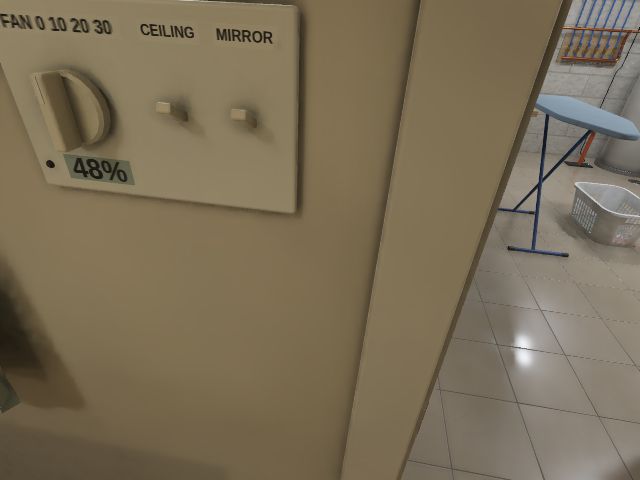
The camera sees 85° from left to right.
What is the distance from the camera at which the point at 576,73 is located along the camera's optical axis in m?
3.839

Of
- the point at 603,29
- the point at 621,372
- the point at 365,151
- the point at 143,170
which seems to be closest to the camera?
the point at 365,151

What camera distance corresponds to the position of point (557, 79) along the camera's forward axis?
3895mm

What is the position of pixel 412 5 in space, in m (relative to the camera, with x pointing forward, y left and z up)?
(0.174, -0.046, 0.117)

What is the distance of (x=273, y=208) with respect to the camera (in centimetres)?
23.9

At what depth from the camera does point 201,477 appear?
495 mm

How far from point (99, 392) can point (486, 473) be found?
126.4 centimetres

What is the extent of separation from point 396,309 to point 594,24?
16.078 feet

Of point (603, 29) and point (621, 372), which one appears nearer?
point (621, 372)

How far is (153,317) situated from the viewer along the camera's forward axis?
0.330 metres

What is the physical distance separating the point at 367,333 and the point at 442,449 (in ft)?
3.999

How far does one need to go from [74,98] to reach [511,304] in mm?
2112

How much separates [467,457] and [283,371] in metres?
1.200

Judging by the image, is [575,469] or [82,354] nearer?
[82,354]

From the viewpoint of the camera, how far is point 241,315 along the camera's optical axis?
309 mm

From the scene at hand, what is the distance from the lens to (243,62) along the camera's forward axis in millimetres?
193

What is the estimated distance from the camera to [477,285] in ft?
6.640

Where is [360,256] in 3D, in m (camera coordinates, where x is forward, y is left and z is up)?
(0.256, -0.030, -0.012)

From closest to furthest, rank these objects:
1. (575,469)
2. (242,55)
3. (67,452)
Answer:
(242,55), (67,452), (575,469)

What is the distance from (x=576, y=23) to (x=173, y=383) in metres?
4.920

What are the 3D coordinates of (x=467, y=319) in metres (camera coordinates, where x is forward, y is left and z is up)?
(1.782, -0.755, -0.407)

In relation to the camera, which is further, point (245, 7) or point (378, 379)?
point (378, 379)

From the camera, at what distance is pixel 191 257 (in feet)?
0.929
